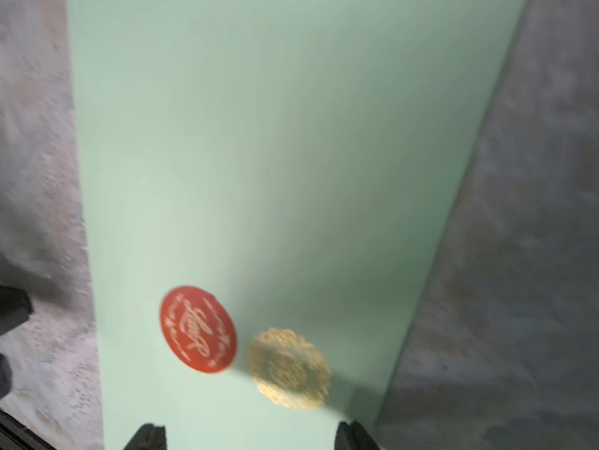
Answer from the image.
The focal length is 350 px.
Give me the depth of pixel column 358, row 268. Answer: 9.1cm
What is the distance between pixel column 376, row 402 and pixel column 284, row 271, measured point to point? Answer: 4.3cm
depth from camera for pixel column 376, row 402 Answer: 10.0cm
